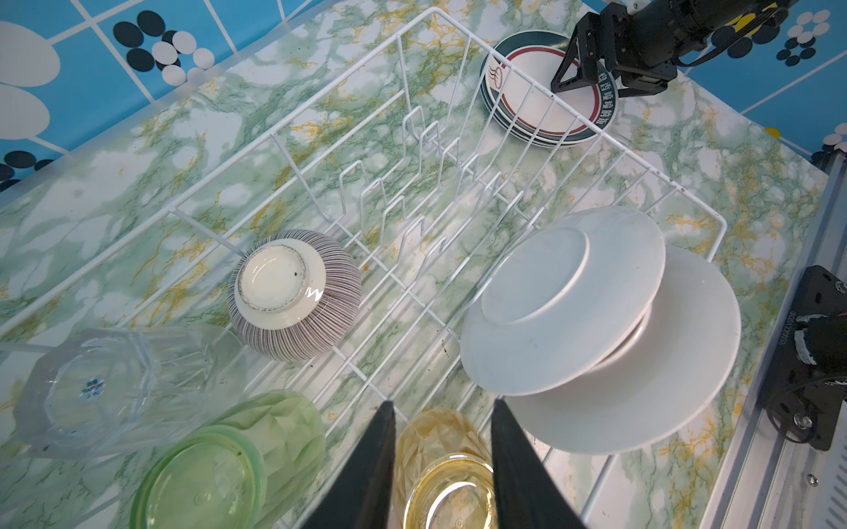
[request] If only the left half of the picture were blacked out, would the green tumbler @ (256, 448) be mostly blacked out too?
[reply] yes
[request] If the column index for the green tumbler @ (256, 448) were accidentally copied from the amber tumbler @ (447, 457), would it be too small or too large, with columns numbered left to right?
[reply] too large
